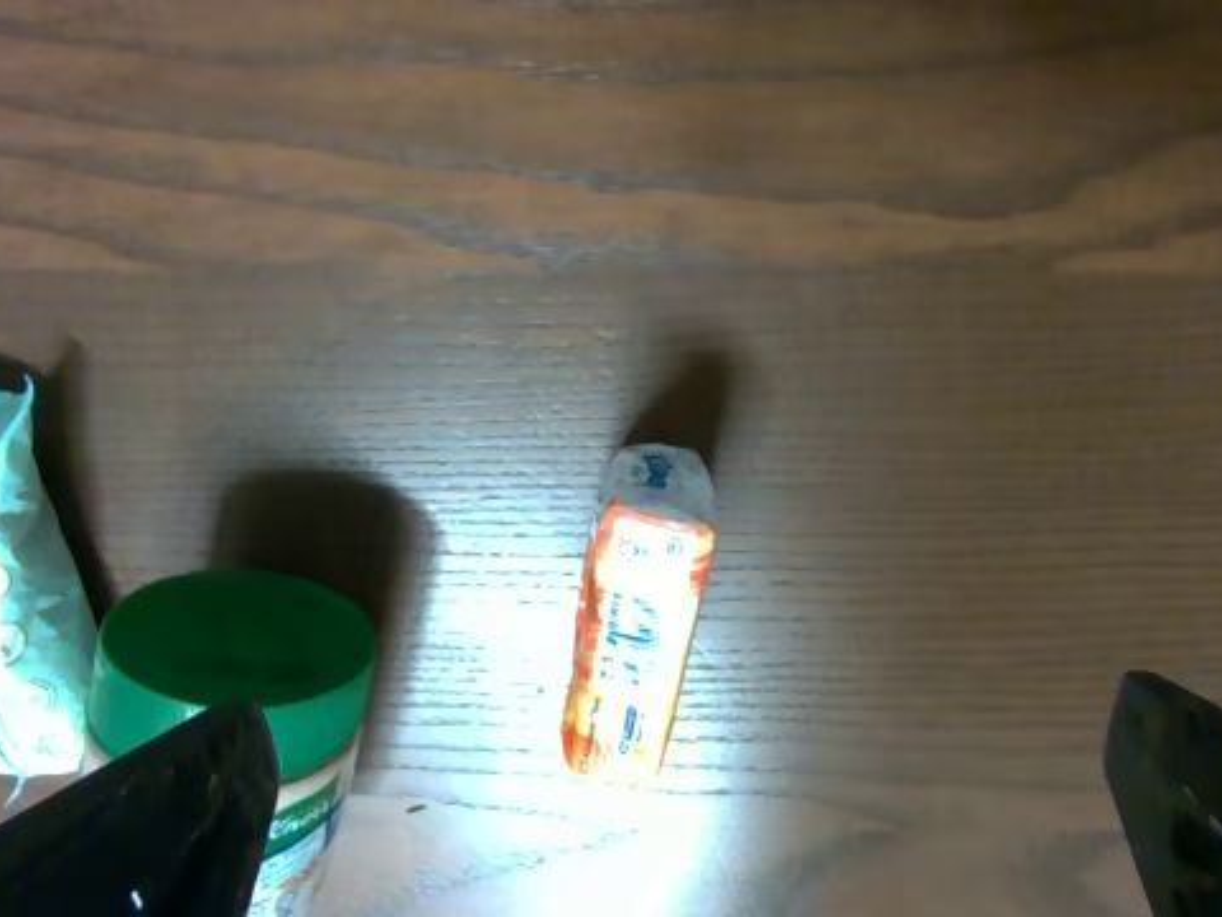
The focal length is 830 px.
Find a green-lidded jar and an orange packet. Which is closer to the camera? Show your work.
Green-lidded jar: pixel (225, 635), depth ≈ 21.0 cm
Orange packet: pixel (647, 561), depth ≈ 18.7 cm
Depths: 18.7 < 21.0
Answer: orange packet
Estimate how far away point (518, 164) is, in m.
0.214
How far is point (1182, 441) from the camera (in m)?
0.234
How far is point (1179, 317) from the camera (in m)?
0.224
